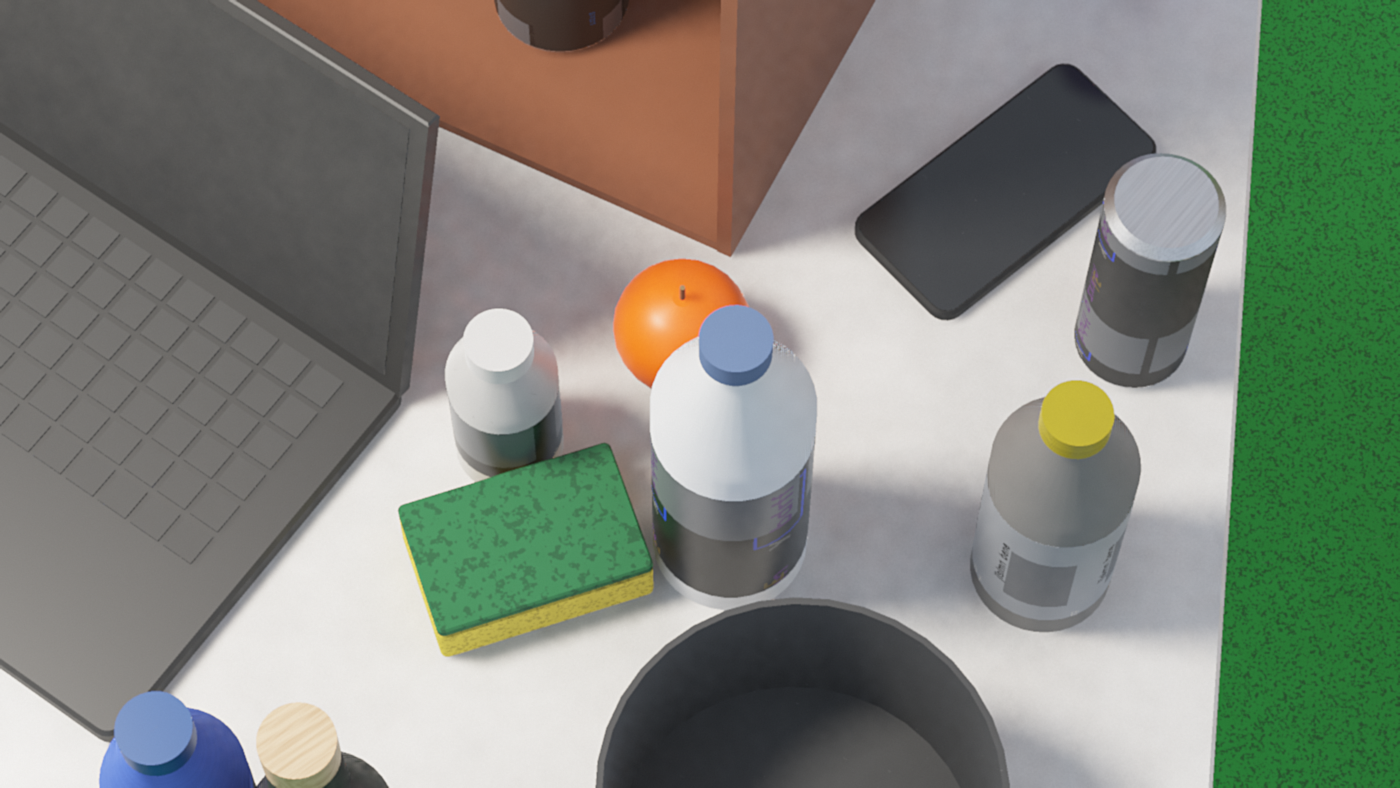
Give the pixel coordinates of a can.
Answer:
(1148,269)

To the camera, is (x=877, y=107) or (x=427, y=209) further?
(x=877, y=107)

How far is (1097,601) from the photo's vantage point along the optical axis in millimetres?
1511

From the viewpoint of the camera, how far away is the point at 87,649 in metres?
1.499

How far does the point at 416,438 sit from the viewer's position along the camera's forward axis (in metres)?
1.558

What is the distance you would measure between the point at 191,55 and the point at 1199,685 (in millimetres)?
524

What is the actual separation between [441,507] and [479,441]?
35 mm

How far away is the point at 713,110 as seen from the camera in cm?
162.5

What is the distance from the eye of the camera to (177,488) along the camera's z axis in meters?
1.532

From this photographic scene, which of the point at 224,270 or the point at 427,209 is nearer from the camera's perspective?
the point at 427,209

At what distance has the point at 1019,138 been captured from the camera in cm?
161.8

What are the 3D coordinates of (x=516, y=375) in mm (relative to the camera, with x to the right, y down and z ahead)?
(-79, -8, 1464)

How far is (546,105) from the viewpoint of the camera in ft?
5.335

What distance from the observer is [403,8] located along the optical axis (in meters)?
1.650

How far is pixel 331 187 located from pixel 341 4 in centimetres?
20.3

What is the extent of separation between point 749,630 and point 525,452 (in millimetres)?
143

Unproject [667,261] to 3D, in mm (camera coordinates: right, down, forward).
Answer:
(-15, -60, 1543)

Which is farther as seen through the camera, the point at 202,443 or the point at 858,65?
the point at 858,65
